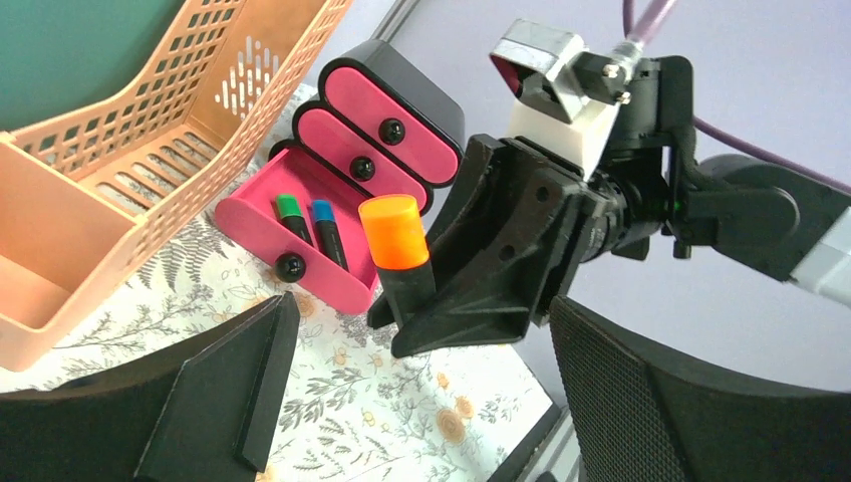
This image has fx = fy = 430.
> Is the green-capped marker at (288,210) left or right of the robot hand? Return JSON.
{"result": "left"}
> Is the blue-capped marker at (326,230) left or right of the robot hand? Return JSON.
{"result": "left"}
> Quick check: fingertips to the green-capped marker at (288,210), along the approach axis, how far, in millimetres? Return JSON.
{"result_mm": 256}
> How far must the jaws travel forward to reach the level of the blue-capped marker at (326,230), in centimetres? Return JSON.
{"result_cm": 25.4}
